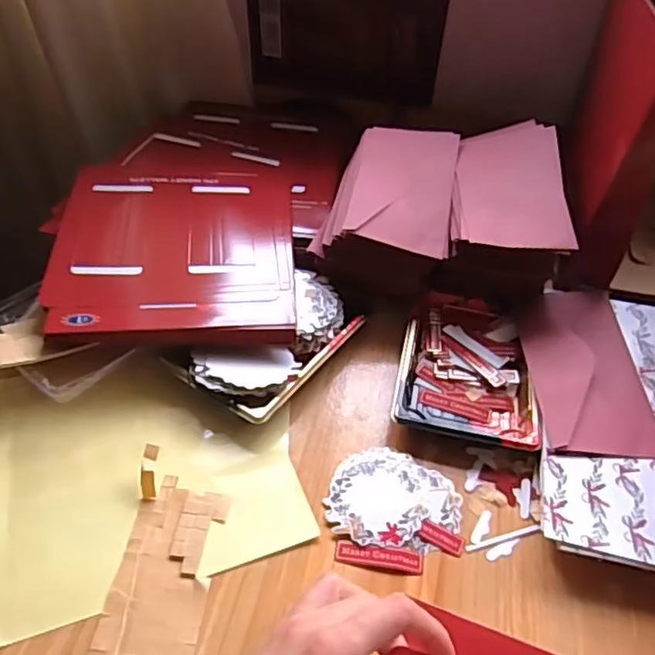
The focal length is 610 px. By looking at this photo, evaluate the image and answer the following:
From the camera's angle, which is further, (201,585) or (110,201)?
(110,201)

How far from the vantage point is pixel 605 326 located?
0.545 metres

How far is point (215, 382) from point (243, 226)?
18.7 cm

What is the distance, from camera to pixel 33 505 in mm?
428

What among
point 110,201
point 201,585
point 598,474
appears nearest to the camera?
point 201,585

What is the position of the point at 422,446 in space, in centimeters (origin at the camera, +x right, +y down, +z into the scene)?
(7.4, 9.2, 47.9)

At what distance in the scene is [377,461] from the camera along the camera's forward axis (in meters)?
0.465

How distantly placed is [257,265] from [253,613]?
0.963 ft

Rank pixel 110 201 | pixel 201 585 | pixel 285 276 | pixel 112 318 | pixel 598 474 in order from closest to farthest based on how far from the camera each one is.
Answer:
pixel 201 585
pixel 598 474
pixel 112 318
pixel 285 276
pixel 110 201

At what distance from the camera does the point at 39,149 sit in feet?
2.657

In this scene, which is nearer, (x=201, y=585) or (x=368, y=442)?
(x=201, y=585)

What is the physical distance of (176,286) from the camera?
1.732ft

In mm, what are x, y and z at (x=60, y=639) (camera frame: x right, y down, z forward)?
(-158, 185, 365)

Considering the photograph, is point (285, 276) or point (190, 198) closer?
point (285, 276)

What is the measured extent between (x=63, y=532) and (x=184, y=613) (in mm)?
104

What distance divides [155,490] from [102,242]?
0.793 ft

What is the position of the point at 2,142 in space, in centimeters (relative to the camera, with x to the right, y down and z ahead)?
(-43.9, -25.0, 83.2)

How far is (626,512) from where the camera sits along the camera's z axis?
0.419 m

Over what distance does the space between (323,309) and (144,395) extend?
166 mm

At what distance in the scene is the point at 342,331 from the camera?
533 mm

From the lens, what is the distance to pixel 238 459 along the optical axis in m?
0.461

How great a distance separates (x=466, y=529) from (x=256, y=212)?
0.359 metres

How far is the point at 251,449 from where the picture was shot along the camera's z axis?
467 millimetres
